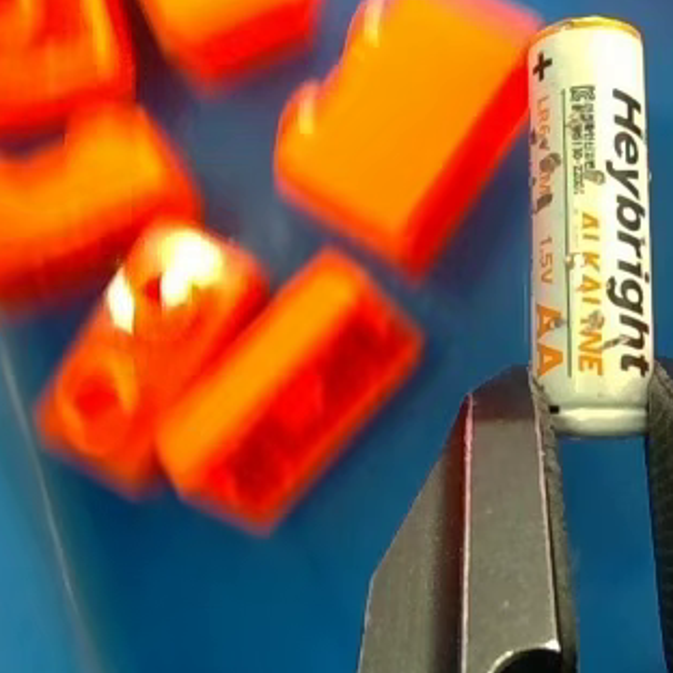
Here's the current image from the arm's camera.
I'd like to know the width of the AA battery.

Probably around 13 millimeters.

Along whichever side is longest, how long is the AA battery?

Roughly 50 millimeters at its longest.

